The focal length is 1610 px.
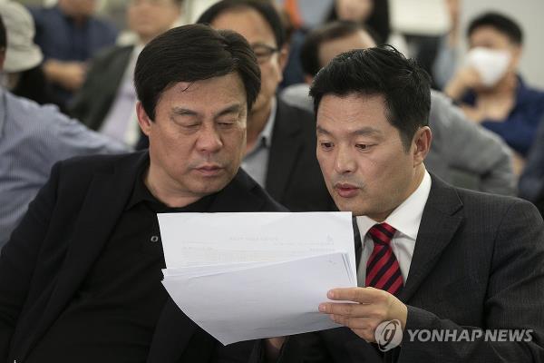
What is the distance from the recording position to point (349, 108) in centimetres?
383

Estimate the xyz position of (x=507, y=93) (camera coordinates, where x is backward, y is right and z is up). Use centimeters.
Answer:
(-909, 133, 50)

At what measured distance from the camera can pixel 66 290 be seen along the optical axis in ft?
14.3

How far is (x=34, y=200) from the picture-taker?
4723mm

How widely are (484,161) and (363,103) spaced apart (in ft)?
8.79

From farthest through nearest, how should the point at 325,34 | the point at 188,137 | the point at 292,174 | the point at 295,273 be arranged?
the point at 325,34 > the point at 292,174 > the point at 188,137 > the point at 295,273

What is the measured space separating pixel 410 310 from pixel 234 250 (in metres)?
0.41

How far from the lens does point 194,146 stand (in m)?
4.32

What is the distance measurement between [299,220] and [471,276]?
486 mm

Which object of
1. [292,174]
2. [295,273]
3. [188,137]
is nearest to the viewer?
[295,273]

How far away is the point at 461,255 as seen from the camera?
3.82m

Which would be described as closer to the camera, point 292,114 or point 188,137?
point 188,137

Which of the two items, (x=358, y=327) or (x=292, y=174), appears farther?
(x=292, y=174)

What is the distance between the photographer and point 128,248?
4496 mm

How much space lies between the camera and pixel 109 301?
4332 mm

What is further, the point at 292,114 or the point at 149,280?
the point at 292,114

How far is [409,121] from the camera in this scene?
3869 mm

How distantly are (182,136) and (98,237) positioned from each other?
386 mm

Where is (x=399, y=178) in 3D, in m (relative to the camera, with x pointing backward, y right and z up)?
(-3.90, 0.31, 0.01)

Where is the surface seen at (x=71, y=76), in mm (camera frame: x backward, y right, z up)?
(-10195, -1275, 665)

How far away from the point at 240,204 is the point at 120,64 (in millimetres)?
4651

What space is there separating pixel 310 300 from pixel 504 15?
21.3 feet

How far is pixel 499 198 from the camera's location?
393 cm
